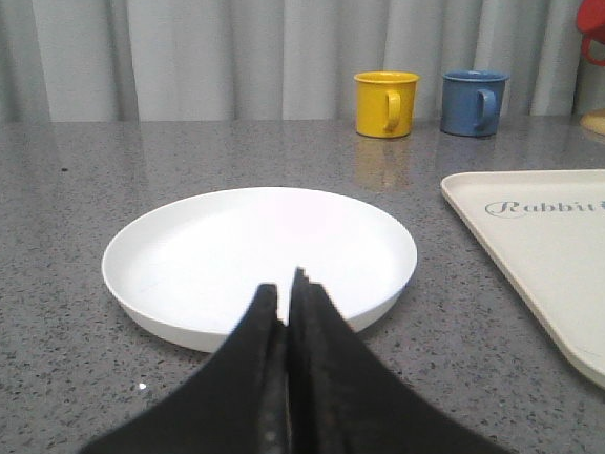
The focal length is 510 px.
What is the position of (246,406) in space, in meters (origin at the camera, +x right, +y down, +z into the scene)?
(-0.008, 0.024, 0.070)

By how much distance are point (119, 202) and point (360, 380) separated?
0.40 m

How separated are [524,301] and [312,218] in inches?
6.25

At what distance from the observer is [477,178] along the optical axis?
0.45m

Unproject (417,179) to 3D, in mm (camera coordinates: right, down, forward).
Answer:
(107, -45, 483)

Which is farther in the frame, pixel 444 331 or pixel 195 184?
pixel 195 184

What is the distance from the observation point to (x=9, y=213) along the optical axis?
415mm

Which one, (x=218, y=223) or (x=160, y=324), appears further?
(x=218, y=223)

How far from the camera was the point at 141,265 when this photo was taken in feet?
1.05

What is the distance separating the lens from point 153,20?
0.65m

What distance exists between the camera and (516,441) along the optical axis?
205 millimetres

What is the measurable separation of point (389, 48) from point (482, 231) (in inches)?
16.36

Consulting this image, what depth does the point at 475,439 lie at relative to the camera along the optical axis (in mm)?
64

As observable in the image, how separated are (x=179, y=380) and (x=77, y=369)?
5.0cm

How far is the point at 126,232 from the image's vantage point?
0.33 meters

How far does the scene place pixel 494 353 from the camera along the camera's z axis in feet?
0.83

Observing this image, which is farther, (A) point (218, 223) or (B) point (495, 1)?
(B) point (495, 1)
